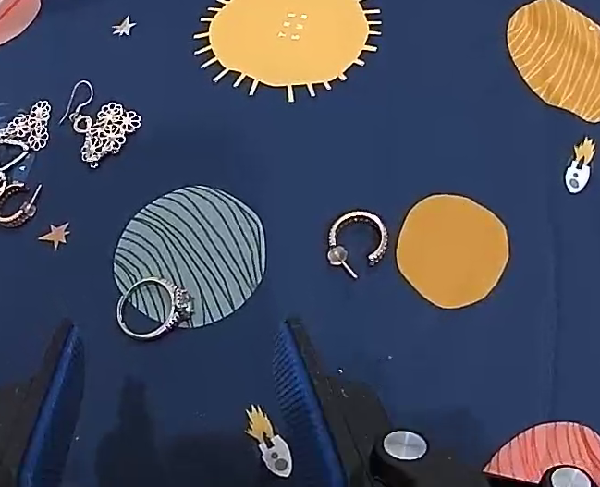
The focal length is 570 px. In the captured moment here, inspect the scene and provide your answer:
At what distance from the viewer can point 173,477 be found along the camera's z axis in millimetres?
148

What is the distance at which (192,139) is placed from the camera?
7.59 inches

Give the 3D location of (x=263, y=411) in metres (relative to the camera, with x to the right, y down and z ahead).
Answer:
(-0.009, 0.046, 0.154)

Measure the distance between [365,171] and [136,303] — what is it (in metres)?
0.083

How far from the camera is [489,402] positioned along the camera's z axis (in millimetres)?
148

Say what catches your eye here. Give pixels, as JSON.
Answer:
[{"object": "silver ring", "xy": [153, 308]}]

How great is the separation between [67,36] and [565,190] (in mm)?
206

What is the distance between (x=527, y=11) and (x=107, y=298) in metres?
0.187

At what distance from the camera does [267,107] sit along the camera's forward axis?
194 mm

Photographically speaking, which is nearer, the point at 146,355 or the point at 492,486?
the point at 492,486

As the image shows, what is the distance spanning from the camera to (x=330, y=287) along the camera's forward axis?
16.7 centimetres

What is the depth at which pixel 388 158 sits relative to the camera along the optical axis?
0.594 ft

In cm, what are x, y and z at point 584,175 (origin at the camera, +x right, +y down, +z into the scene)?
(9.5, -2.0, 17.1)

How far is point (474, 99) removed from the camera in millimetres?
186

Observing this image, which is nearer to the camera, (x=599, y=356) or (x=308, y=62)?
(x=599, y=356)

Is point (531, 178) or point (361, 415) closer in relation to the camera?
point (361, 415)

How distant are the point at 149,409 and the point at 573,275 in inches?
5.14

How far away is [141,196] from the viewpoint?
186 mm
